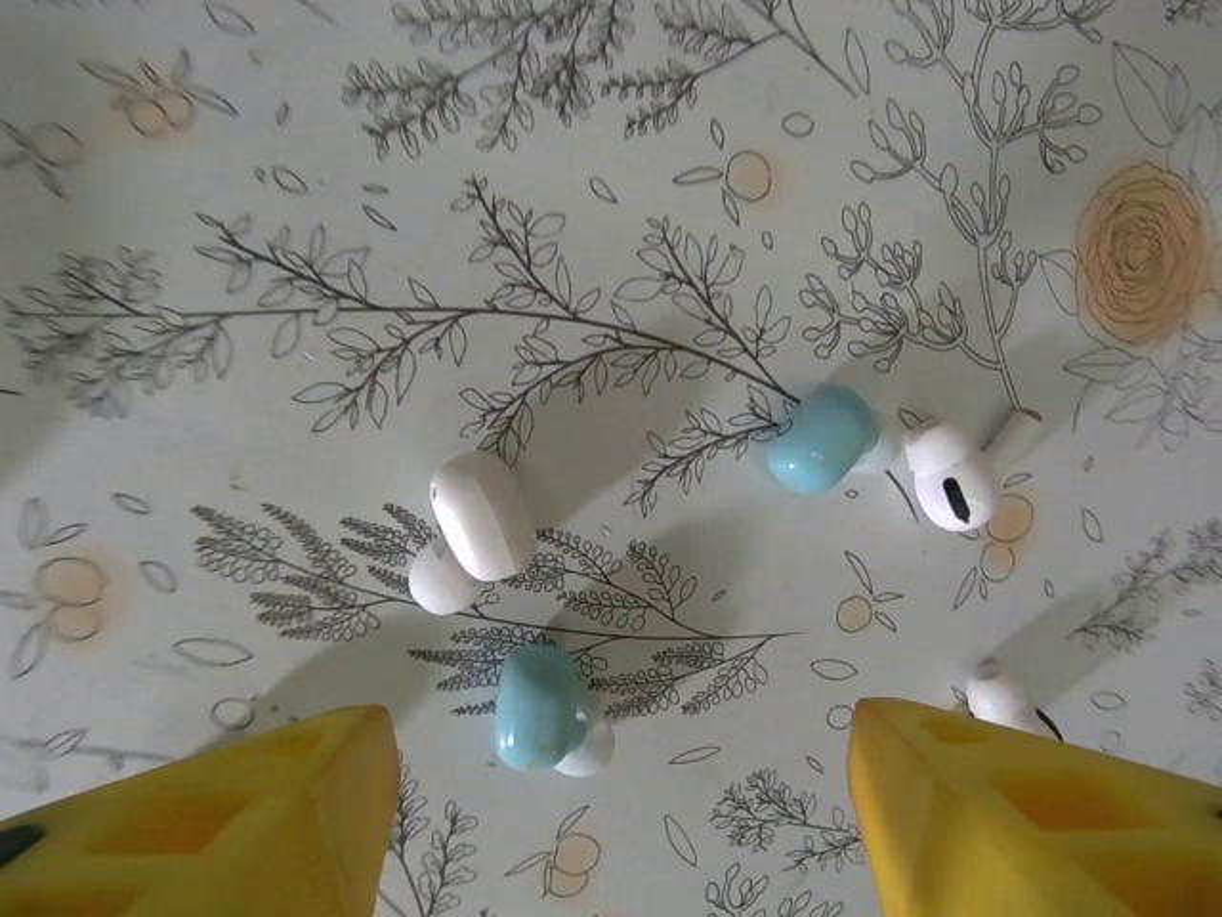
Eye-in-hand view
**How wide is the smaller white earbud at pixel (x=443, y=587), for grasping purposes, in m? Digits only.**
0.012

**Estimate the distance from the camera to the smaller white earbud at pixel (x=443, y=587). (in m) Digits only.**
0.121

